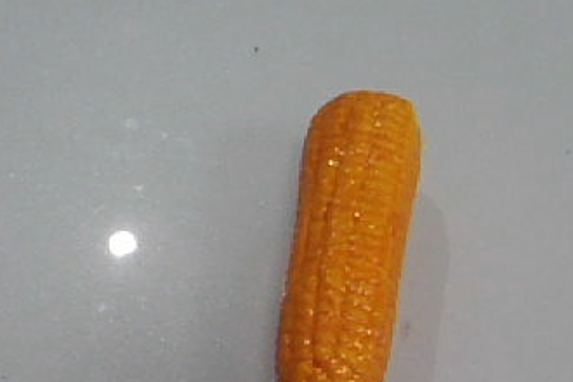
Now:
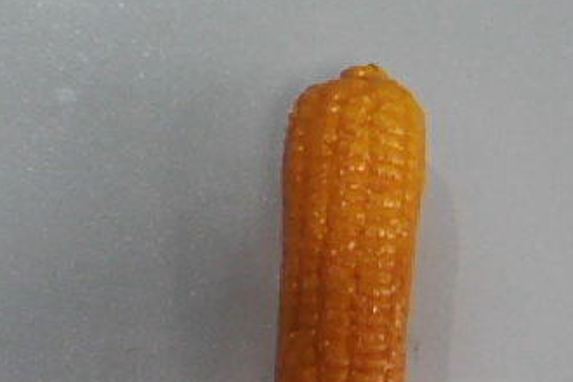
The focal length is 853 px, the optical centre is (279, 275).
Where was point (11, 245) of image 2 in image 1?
[65, 225]
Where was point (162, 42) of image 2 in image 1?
[213, 92]
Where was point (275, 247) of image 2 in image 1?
[289, 241]
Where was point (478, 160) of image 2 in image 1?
[467, 188]
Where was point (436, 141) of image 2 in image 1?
[432, 172]
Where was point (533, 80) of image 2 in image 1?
[514, 135]
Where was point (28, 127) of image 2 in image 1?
[96, 142]
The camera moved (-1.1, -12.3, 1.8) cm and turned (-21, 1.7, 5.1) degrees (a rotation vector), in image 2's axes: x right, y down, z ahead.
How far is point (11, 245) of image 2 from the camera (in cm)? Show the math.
In image 1: (65, 225)
Lens distortion: small
Without the rotation = (65, 225) rotated by (21, -1.7, -5.1) degrees = (-2, -89)
Parallax in y = -89 - 245 = -334 px
Pixels from centre = -89 - 275 = -364 px
Depth = (focal length * move down - pixels from centre * move ahead) / parallax = (853 * (-12.3) - (-364) * 1.8) / (-334) = (-10491.9 - (-655.2)) / (-334) = -9836.7 / (-334) = 29.5 cm
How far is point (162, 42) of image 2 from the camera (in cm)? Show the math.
In image 1: (213, 92)
Lens distortion: small
Without the rotation = (213, 92) rotated by (21, -1.7, -5.1) degrees = (140, -272)
Parallax in y = -272 - 42 = -314 px
Pixels from centre = -272 - 275 = -547 px
Depth = (focal length * move down - pixels from centre * move ahead) / parallax = (853 * (-12.3) - (-547) * 1.8) / (-314) = (-10491.9 - (-984.6)) / (-314) = -9507.3 / (-314) = 30.3 cm
